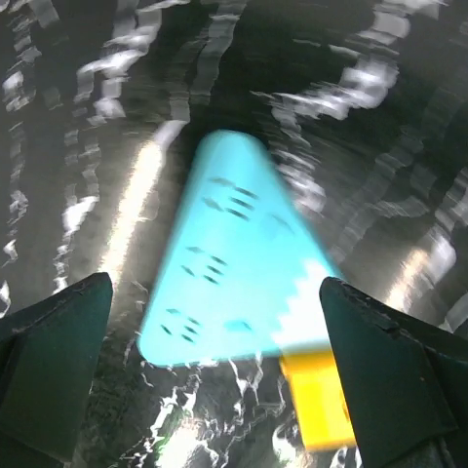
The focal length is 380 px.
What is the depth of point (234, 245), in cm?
21.2
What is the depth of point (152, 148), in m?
0.234
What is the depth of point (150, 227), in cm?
24.8
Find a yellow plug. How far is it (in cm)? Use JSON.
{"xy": [310, 372], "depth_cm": 21.1}
